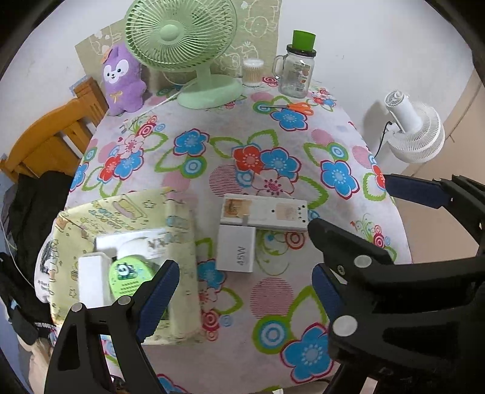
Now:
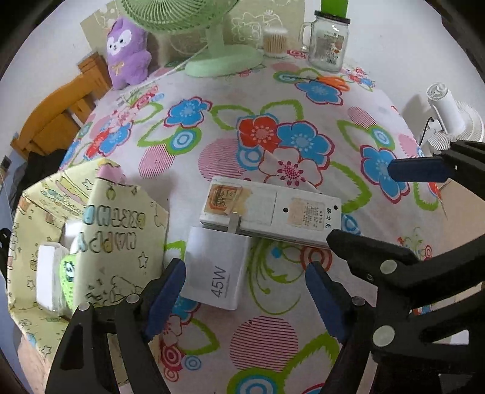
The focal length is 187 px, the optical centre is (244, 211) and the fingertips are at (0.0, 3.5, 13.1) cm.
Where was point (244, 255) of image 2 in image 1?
[252, 240]
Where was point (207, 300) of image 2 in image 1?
[235, 268]
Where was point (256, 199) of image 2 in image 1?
[255, 206]
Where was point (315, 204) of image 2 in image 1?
[290, 206]
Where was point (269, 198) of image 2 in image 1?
[263, 204]
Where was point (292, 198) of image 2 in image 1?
[276, 203]
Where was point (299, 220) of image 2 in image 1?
[282, 216]
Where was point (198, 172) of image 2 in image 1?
[211, 191]
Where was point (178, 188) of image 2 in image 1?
[198, 203]
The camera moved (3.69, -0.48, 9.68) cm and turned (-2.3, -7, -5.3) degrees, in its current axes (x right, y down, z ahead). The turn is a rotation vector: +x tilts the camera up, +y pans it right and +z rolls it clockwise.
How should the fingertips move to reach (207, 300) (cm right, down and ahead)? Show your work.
Same point in image 1: (235, 268)
Lens distortion: small
Corrected for the turn = (235, 268) rotated by (2.3, 7, 5.3) degrees = (253, 260)
Parallax in x = 253 - 207 = 46 px
Pixels from centre = 253 - 244 = 9 px
Depth = (focal length · move right - pixels from centre · move ahead) / parallax = (187 · 3.69 - 9 · 9.68) / 46 = (690.03 - 87.12) / 46 = 602.91 / 46 = 13.1 cm
Right of the camera ≈ -2.9 cm
Down from the camera ≈ 6.9 cm
Offset = (right, down, depth) - fingertips = (-2.9, 6.9, 13.1) - (0.0, 3.5, 13.1) = (-2.9, 3.4, 0.0) cm
Would the fingertips close on that exact spot? no
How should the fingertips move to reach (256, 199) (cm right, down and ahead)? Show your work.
Same point in image 1: (255, 206)
Lens distortion: small
Corrected for the turn = (255, 206) rotated by (2.3, 7, 5.3) degrees = (279, 200)
Parallax in x = 279 - 256 = 23 px
Pixels from centre = 279 - 244 = 35 px
Depth = (focal length · move right - pixels from centre · move ahead) / parallax = (187 · 3.69 - 35 · 9.68) / 23 = (690.03 - 338.8) / 23 = 351.23 / 23 = 15.3 cm
Right of the camera = (x - centre x) · depth / focal length = (256 - 244) · 15.3 / 187 = 1.0 cm
Down from the camera = (y - centre y) · depth / focal length = (199 - 211) · 15.3 / 187 = -1.0 cm
Offset = (right, down, depth) - fingertips = (1.0, -1.0, 15.3) - (0.0, 3.5, 13.1) = (1.0, -4.5, 2.2) cm
Would the fingertips close on that exact spot? no
